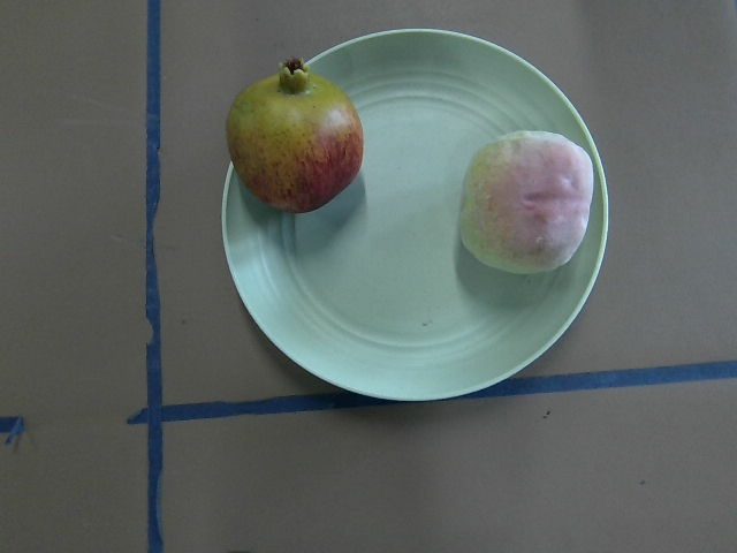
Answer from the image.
1. So how far away from us is the spot at (x=623, y=203) in this picture in millimetres? Leave out the unit.
336
2. How far off is the spot at (x=171, y=283) from whoever took this picture in millimetres? Leave out the unit.
353
3. What distance separates the spot at (x=537, y=399) from the camera in millimetres? Leave out the unit.
323
4. Estimate the distance from the camera to the spot at (x=245, y=403). [millimetres] Leave out the unit.
337
5. What's the camera's distance to the spot at (x=564, y=433) in millimetres? Leave out the unit.
319
6. What's the z-distance of the spot at (x=366, y=51) from the camera in millimetres? Leave out the unit.
340
7. Camera distance of the spot at (x=517, y=58) in millimetres? Leave out the unit.
325
